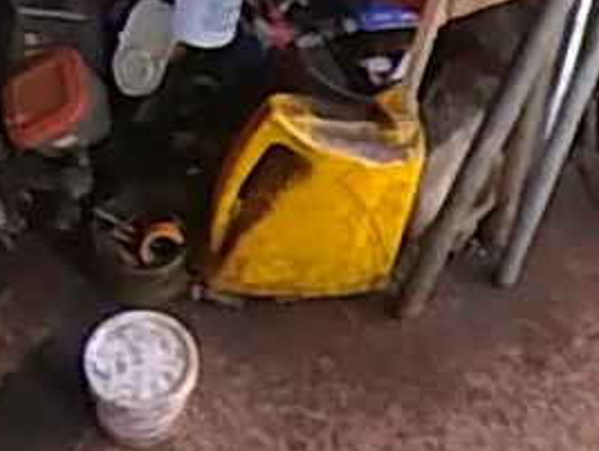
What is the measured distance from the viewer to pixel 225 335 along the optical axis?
1613 millimetres

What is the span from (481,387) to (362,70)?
40.3 centimetres

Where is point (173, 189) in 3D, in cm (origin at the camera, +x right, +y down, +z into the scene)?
(-15.7, -4.5, 166.4)

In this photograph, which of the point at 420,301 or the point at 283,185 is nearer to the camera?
the point at 283,185

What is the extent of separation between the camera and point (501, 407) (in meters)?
1.58

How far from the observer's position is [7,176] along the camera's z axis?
1687 millimetres

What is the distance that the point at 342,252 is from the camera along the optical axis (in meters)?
1.55

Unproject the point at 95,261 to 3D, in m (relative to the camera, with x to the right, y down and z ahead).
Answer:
(-0.247, 0.043, 1.621)

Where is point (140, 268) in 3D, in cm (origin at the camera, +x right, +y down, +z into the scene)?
(-18.9, 5.0, 158.9)

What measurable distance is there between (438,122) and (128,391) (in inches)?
19.73

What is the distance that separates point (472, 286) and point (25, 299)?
550 millimetres

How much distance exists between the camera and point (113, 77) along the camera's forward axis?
1713 millimetres

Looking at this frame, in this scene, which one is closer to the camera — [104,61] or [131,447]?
[131,447]

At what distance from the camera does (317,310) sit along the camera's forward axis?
163.1 centimetres

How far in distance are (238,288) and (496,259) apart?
1.093 feet

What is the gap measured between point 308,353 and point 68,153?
15.52 inches

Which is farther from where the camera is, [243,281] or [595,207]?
[595,207]

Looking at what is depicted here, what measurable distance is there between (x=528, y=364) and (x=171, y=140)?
0.54 metres

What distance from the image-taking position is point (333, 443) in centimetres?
155.0

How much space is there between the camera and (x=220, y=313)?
1.63 m

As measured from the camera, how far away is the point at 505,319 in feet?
5.41
